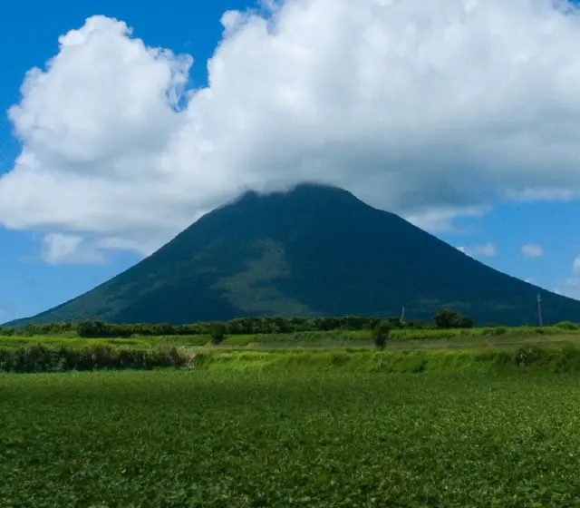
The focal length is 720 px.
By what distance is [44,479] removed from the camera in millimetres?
15867

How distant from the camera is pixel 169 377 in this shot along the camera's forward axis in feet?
164

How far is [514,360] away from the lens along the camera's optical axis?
47.4 metres

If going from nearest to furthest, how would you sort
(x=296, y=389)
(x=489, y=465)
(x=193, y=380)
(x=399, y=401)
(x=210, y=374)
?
(x=489, y=465) → (x=399, y=401) → (x=296, y=389) → (x=193, y=380) → (x=210, y=374)

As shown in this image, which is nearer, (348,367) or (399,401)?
(399,401)

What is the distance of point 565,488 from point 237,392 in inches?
925

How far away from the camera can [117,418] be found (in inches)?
1002

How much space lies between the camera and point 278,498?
14.1 meters

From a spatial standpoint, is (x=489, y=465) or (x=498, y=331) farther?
(x=498, y=331)

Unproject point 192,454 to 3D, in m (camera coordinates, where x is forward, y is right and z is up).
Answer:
(18.39, -2.50, -5.12)

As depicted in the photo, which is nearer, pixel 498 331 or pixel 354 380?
pixel 354 380

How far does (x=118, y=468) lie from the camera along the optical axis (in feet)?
55.4

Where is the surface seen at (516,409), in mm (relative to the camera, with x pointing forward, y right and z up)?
(25766, 8115, -5578)

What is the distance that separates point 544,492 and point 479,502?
1.44 meters

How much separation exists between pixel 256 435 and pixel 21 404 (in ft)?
46.8

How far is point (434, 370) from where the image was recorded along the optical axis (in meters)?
50.8

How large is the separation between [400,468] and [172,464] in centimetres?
536

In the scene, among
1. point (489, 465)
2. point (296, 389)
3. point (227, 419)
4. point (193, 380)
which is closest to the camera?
point (489, 465)

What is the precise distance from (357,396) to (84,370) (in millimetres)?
44102

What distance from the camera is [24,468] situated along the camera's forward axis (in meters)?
17.2

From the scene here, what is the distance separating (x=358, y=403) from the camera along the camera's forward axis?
2931 cm

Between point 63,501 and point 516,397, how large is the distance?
20.9 metres

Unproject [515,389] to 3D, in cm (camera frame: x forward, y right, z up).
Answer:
(3338, 1047, -630)
